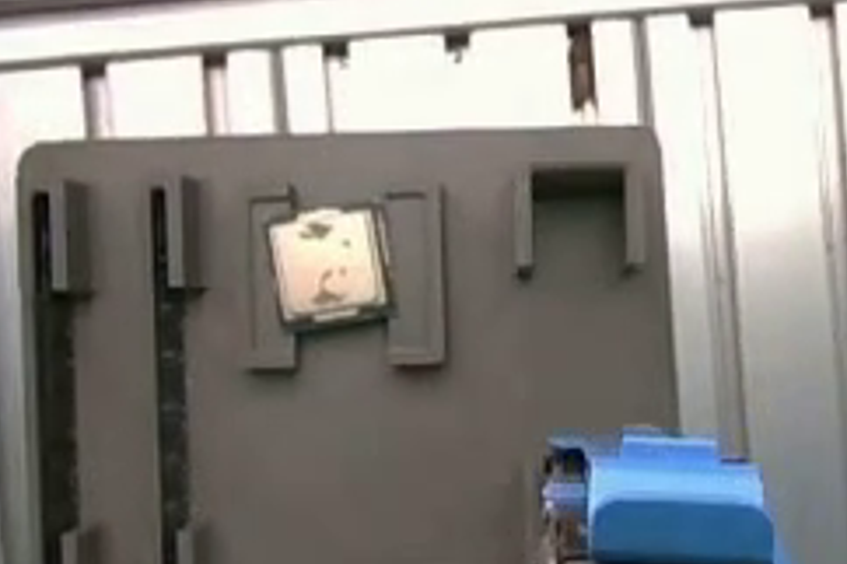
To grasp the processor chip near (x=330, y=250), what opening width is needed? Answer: ~35 millimeters
